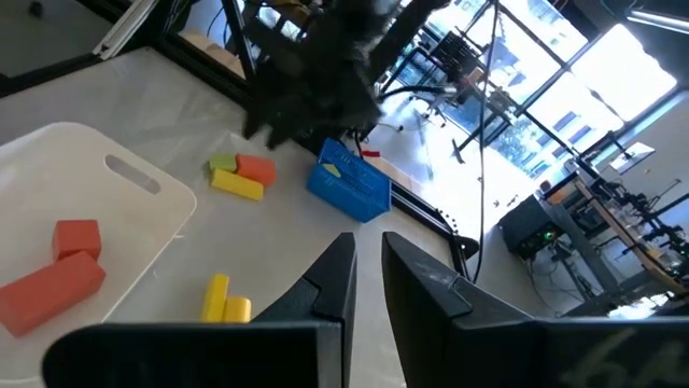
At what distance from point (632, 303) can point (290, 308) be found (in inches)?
139.13

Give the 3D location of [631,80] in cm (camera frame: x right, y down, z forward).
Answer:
(327.8, -124.7, 391.8)

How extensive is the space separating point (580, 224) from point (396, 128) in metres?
2.02

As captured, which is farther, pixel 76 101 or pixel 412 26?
pixel 412 26

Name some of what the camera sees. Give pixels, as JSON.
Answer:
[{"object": "blue bin", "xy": [350, 184]}]

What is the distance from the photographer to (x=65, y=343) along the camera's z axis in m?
0.03

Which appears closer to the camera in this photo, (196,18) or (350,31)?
(350,31)

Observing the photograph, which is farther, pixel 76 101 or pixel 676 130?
pixel 676 130

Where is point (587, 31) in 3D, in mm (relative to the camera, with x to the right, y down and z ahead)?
(2710, -1753, 3822)

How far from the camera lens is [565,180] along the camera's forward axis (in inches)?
145.99

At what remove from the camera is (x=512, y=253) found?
3.33 m

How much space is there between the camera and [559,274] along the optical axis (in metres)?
3.24

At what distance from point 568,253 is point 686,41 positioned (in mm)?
2673

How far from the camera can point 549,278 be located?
3230mm

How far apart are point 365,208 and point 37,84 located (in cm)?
47.4

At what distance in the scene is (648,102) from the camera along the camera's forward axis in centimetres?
396.3

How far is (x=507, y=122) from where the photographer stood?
13.574 ft

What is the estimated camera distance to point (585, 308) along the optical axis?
2783 millimetres
